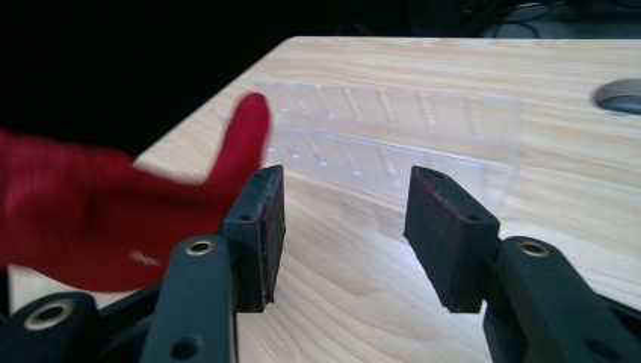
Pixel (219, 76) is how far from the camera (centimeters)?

Roughly 102.2 centimeters.

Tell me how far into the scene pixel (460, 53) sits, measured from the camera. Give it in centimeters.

Roughly 39.8 centimeters.

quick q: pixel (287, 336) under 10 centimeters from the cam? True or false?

False.

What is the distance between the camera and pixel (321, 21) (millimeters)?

Roughly 1225 millimeters.

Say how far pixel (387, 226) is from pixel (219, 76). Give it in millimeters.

Roughly 912 millimeters.

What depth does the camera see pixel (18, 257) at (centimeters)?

Roughly 13.9 centimeters.

